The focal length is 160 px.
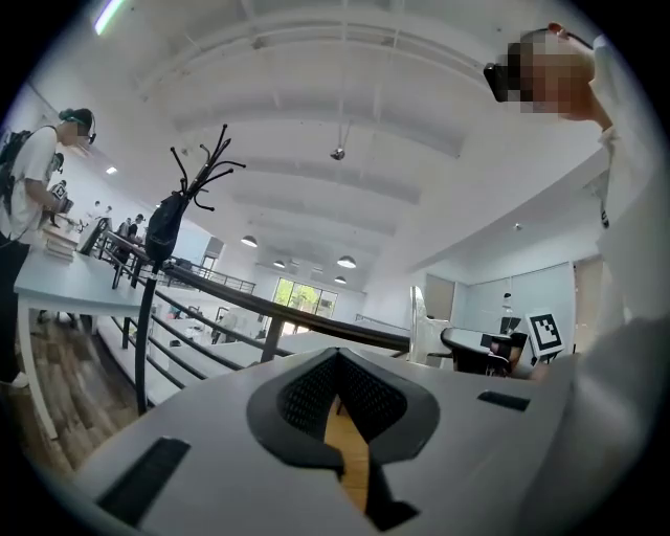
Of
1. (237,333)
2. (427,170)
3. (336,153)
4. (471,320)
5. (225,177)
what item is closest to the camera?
(237,333)

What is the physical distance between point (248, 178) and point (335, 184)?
2.421 metres

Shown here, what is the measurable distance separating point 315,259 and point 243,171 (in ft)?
14.258

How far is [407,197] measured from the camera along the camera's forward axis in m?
3.216

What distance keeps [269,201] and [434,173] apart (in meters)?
4.490

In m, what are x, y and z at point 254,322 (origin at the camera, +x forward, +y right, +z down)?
(7.360, -4.024, 2.837)

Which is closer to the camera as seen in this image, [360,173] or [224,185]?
[360,173]

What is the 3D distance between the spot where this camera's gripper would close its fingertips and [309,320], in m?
0.699

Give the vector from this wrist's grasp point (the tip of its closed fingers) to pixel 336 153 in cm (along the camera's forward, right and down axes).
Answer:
(172.0, 2.8, -156.5)

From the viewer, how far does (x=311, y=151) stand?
2741mm

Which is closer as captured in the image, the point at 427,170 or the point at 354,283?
the point at 427,170

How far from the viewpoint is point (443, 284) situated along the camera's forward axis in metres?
3.417

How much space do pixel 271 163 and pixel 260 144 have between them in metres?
0.562

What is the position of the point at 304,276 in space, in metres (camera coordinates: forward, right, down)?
(6.810, -1.296, 0.411)

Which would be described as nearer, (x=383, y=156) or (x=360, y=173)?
(x=383, y=156)

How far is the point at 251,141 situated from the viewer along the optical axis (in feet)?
8.566

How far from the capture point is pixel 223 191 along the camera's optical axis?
4218mm

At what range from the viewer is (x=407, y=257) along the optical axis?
10.929 feet

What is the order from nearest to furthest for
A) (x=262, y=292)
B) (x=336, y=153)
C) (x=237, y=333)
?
1. (x=237, y=333)
2. (x=336, y=153)
3. (x=262, y=292)

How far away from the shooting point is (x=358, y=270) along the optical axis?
6.896 metres

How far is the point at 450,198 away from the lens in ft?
6.487

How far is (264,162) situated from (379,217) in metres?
3.270

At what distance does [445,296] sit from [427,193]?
7.972 ft

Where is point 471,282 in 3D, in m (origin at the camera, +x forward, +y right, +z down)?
(3.172, 3.386, 0.361)

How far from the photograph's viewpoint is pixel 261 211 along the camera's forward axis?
5.035 metres

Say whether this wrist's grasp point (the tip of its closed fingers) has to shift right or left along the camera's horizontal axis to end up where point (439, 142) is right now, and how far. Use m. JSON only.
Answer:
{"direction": "right", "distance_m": 1.599}

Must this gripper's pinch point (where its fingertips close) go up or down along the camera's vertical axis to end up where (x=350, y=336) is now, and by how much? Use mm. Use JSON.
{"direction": "down", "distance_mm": 297}
